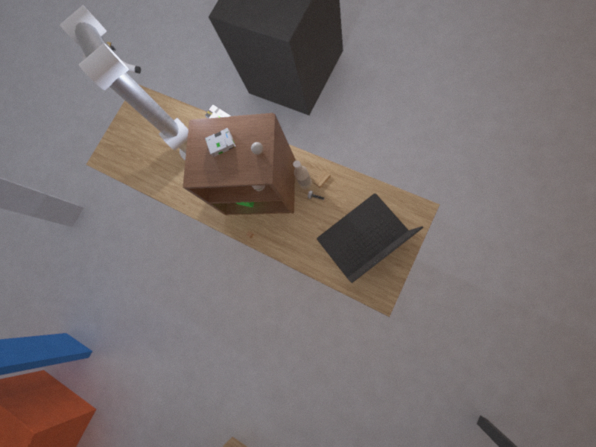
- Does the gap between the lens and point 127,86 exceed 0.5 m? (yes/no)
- Yes.
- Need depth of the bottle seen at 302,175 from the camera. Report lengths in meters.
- Roughly 1.47 m.
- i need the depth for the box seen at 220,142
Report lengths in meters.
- Roughly 1.25 m.
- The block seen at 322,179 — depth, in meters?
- Roughly 1.59 m.
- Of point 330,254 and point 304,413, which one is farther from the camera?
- Point 304,413.
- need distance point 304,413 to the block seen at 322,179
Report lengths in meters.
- Roughly 1.49 m.
